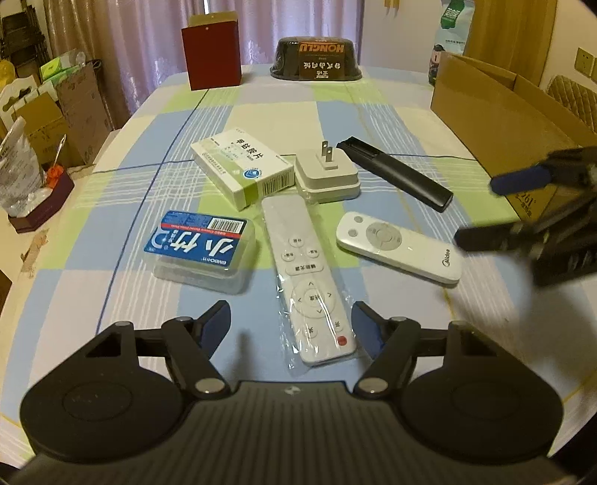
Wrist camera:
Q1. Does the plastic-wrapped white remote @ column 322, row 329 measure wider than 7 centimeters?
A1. nope

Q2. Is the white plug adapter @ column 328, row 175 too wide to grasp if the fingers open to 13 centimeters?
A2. nope

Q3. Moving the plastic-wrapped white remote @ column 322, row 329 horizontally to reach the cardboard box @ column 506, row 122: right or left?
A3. right

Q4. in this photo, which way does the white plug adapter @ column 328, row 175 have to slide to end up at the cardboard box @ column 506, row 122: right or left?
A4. right

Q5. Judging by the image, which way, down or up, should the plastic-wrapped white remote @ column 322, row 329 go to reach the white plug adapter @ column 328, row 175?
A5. up

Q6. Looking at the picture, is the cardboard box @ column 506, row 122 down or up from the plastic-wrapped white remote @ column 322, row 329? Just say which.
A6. up

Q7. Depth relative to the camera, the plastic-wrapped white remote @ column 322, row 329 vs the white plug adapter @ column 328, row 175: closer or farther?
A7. closer

